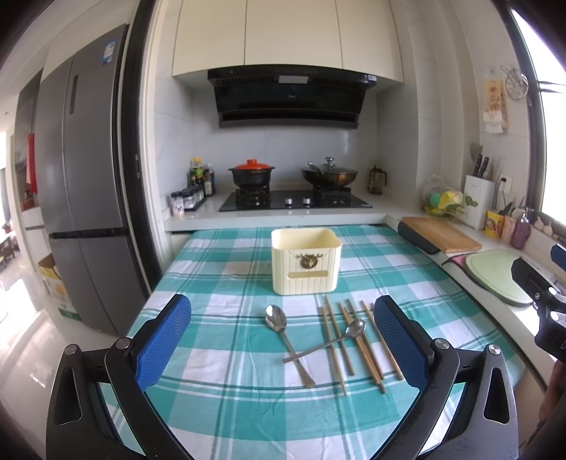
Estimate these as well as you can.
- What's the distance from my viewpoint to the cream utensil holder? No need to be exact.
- Close to 0.48 meters.
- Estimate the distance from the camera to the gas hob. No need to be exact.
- Depth: 1.10 meters.
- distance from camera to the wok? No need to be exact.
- The camera is 1.03 meters from the wok.
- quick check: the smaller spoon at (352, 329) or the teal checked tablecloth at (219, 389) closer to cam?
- The teal checked tablecloth is nearer the lens.
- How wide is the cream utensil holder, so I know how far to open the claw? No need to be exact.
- Close to 0.15 meters.
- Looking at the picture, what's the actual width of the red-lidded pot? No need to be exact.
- Close to 0.20 meters.
